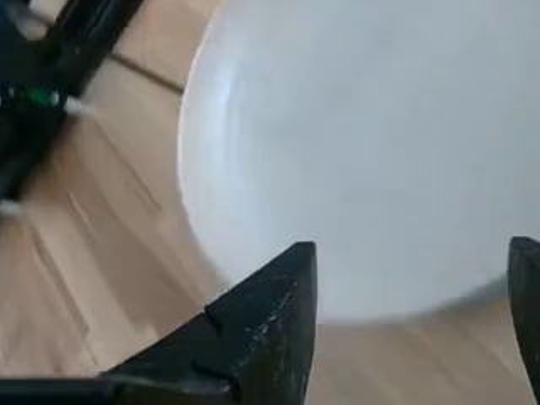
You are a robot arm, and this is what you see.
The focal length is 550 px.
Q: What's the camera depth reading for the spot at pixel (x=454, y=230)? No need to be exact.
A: 182 millimetres
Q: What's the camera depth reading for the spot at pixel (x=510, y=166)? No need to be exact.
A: 178 millimetres
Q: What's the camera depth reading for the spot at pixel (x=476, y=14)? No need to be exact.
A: 201 millimetres
